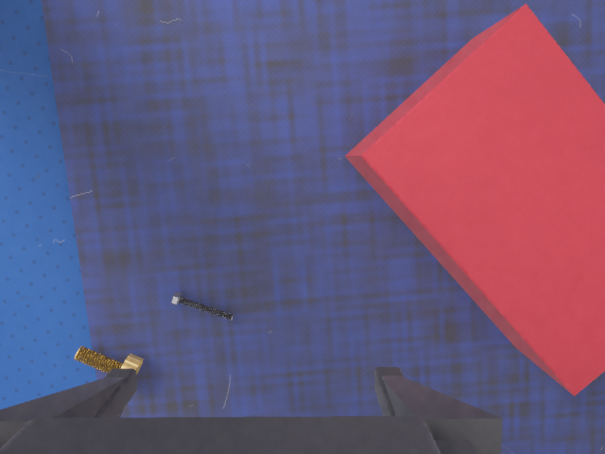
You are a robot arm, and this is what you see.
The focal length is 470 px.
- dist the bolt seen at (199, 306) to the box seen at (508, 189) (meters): 0.157
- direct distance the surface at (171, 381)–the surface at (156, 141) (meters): 0.128
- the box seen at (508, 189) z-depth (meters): 0.189
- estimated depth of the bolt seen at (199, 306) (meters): 0.244
